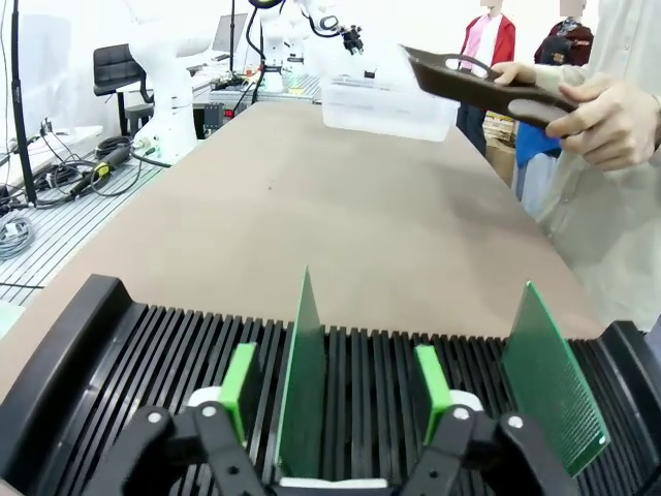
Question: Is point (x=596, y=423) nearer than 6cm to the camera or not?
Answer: nope

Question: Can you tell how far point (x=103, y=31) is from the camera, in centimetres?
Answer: 236.8cm

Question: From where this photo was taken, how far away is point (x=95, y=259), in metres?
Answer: 0.346m

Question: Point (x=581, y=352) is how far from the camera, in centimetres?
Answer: 26.2cm

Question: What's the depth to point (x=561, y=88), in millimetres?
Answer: 292mm

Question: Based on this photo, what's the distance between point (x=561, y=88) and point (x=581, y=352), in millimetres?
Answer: 256mm

